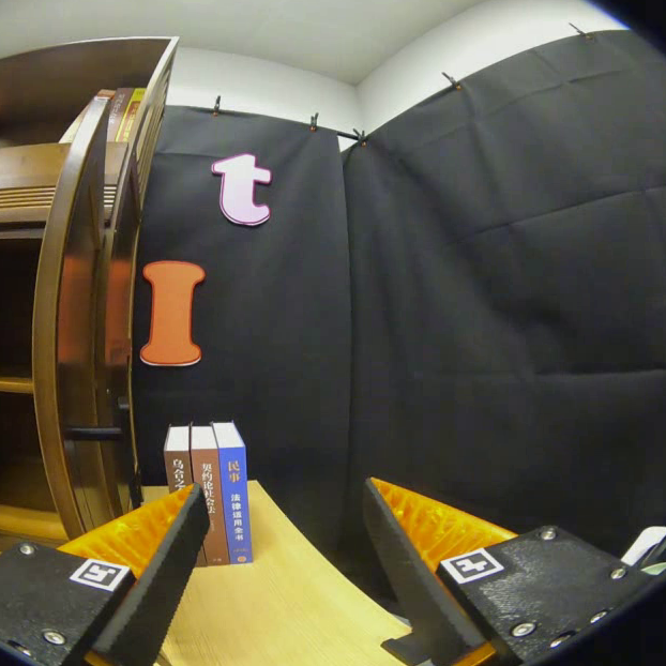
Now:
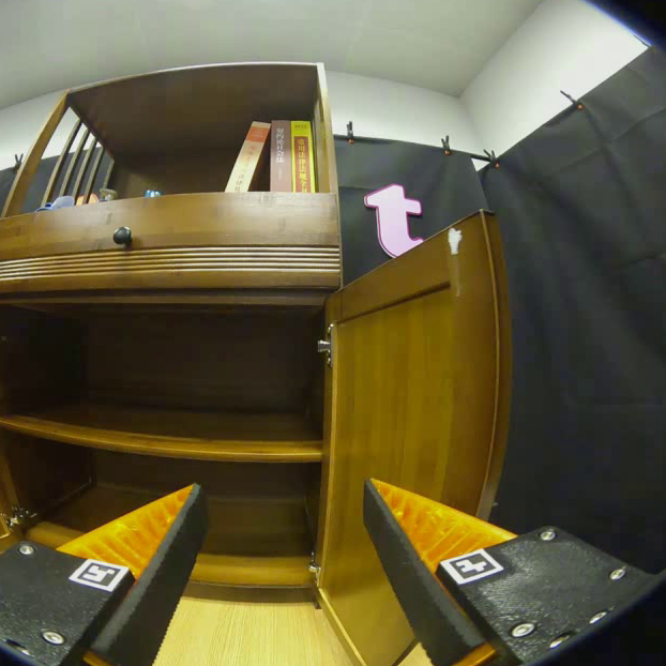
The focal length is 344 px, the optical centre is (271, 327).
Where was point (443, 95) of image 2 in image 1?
[340, 83]
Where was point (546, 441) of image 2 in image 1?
[404, 410]
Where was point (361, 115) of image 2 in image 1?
[241, 93]
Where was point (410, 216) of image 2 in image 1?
[257, 184]
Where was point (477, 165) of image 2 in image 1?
[343, 142]
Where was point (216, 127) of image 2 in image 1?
[72, 96]
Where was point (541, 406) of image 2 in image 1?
[394, 373]
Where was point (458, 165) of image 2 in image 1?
[321, 140]
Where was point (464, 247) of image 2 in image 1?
moved
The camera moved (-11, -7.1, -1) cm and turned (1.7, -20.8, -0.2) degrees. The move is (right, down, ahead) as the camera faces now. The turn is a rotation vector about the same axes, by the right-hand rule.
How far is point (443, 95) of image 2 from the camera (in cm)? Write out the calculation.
Match in image 1: (340, 83)
Lens distortion: too large to triangulate
Depth ≈ 153.6 cm
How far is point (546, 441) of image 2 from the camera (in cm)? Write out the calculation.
Match in image 1: (404, 410)
Lens distortion: too large to triangulate
Depth ≈ 58.5 cm
